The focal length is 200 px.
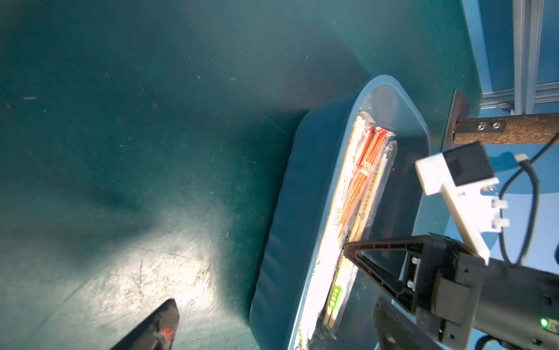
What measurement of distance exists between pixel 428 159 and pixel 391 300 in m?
0.17

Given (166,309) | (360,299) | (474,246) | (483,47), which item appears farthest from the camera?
(483,47)

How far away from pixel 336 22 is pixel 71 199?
231 millimetres

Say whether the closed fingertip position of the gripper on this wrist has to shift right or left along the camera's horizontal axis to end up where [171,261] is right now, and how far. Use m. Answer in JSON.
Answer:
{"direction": "left", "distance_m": 0.071}

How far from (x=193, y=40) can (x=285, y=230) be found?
5.19 inches

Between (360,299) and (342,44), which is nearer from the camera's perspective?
(342,44)

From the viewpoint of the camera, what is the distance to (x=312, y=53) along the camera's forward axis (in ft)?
0.56

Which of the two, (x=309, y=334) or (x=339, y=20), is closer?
(x=339, y=20)

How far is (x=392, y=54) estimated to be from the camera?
0.24 m

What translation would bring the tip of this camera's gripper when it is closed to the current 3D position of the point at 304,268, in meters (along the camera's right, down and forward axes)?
(0.017, 0.001, 0.028)

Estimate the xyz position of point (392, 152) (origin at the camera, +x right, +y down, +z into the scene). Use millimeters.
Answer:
(133, -31, 224)

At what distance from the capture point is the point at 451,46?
0.35m

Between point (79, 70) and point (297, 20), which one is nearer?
point (79, 70)

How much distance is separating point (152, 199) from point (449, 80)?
20.10 inches

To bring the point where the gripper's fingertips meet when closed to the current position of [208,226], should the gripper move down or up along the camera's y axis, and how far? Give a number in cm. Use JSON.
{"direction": "up", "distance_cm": 2.0}

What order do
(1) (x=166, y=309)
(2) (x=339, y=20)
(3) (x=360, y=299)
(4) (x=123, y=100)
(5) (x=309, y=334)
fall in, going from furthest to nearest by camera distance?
(3) (x=360, y=299) > (5) (x=309, y=334) > (2) (x=339, y=20) > (4) (x=123, y=100) > (1) (x=166, y=309)

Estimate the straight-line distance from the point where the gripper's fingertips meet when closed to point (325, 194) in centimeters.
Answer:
5.8

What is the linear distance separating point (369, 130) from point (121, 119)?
8.10 inches

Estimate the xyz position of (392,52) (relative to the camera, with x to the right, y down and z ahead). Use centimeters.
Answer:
(14.4, -14.9, 24.3)

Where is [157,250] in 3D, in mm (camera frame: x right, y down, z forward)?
(-77, 42, 126)

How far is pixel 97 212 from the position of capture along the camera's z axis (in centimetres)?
10.5

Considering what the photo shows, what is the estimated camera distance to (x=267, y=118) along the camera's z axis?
0.512ft

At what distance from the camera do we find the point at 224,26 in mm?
126

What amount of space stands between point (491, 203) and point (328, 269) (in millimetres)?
148

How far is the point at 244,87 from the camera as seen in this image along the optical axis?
0.461 feet

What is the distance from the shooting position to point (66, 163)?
9.5 cm

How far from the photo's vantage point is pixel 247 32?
0.442 feet
